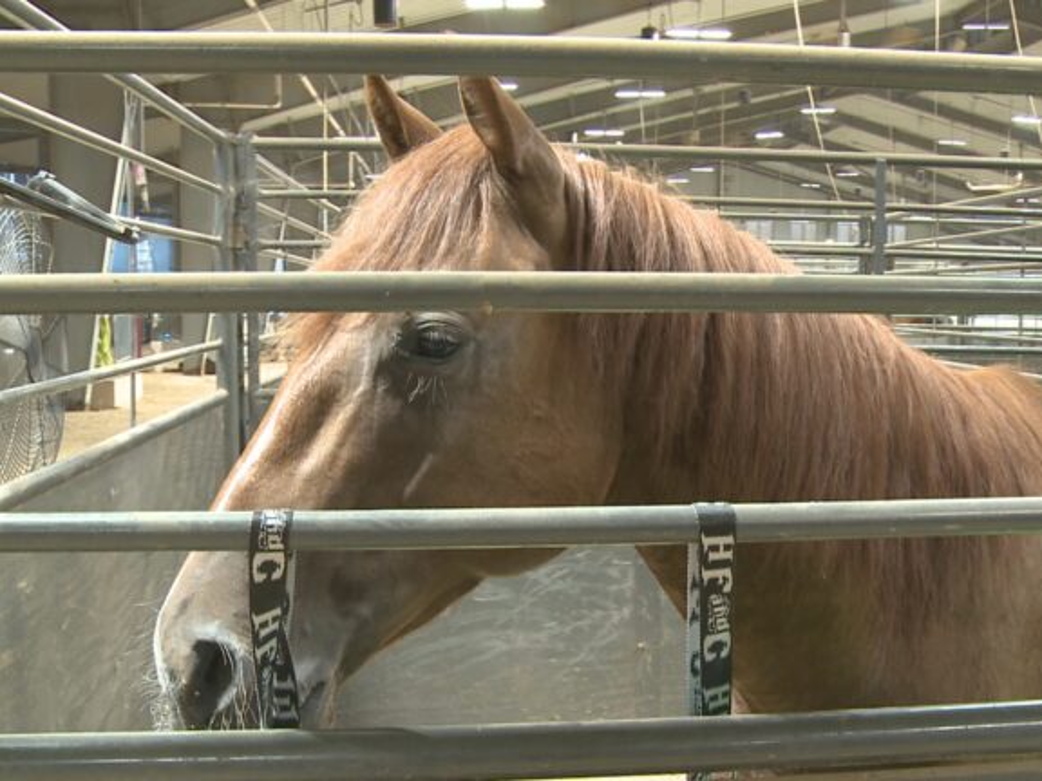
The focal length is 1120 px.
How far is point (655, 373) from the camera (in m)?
1.525
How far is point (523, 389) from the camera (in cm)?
144.9
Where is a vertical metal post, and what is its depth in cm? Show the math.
Pixel: (230, 319)
Edge pixels: (227, 141), (234, 460)
Apparent size = sqrt((234 - 227)**2 + (460 - 141)**2) = 319 px
Real size ~ 91.3 cm
Depth = focal length * real size / apparent size = 1120 * 91.3 / 319 = 320.6 cm
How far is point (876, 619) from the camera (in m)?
1.574
